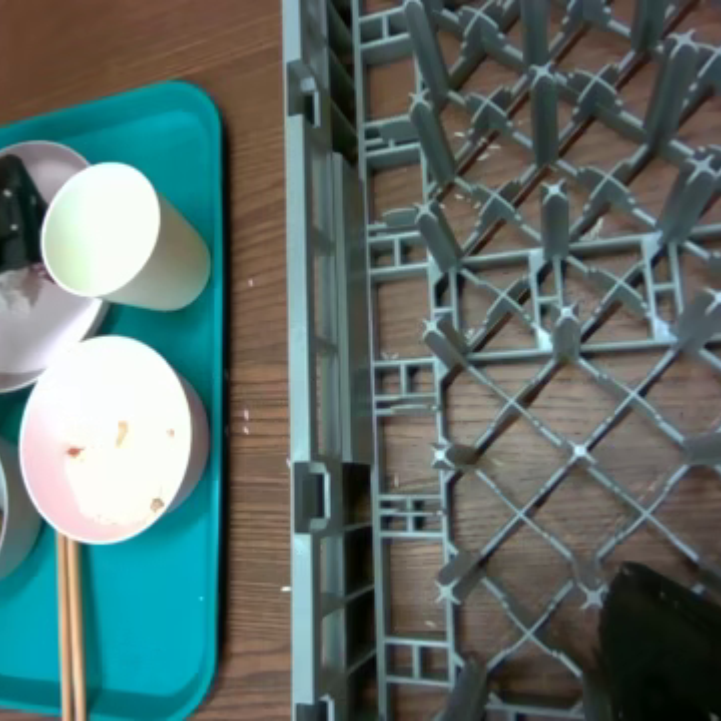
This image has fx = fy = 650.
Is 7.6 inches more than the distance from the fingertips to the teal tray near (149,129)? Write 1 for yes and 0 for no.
0
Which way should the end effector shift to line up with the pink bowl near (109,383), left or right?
Left
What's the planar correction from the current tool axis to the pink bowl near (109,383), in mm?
Left by 114 millimetres, down by 111 millimetres
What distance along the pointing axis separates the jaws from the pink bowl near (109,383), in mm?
About 288 millimetres
